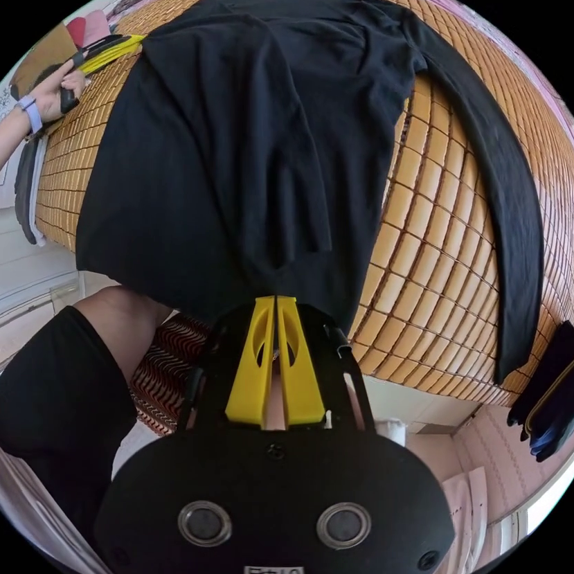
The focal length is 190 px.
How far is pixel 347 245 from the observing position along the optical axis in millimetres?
166

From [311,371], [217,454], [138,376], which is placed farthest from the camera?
[138,376]

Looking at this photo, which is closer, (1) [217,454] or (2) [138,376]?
(1) [217,454]

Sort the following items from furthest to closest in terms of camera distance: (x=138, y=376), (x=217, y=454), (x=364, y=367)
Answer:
1. (x=138, y=376)
2. (x=364, y=367)
3. (x=217, y=454)

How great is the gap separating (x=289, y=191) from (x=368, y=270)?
100mm

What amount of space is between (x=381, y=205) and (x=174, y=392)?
1.375 ft

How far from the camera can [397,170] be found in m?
0.145

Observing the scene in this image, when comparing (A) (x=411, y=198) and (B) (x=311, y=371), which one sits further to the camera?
(A) (x=411, y=198)

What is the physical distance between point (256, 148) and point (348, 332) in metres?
0.194

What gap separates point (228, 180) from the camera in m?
0.159

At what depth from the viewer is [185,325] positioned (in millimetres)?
439

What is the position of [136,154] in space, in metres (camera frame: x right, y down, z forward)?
(-0.173, -0.160, 0.154)

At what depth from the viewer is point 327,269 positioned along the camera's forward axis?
176 mm

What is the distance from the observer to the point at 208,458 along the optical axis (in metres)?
0.038

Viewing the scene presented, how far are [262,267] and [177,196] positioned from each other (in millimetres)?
118

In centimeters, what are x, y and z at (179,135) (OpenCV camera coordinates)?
(-10.8, -16.0, 14.8)

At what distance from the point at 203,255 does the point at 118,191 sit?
0.498ft

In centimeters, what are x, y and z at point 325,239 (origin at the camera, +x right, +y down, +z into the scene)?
(3.4, -4.2, 16.6)

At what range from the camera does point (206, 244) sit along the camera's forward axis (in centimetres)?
18.4

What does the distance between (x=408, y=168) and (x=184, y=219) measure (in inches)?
8.85

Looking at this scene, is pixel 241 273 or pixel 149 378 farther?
pixel 149 378

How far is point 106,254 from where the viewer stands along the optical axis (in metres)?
0.203

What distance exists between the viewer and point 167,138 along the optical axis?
149 millimetres
